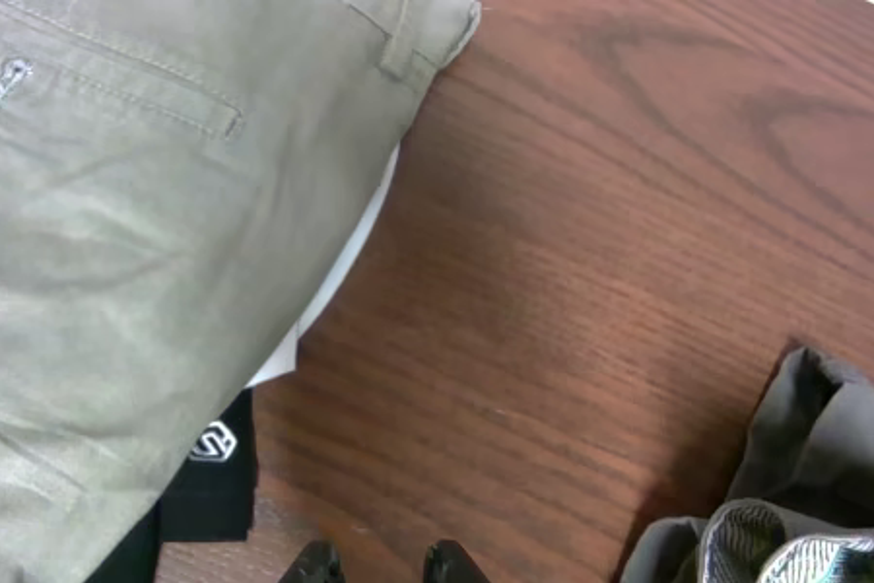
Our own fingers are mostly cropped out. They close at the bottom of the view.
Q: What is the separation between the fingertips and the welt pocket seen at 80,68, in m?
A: 0.196 m.
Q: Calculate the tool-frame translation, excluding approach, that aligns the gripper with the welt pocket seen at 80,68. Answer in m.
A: Left by 0.100 m; up by 0.065 m.
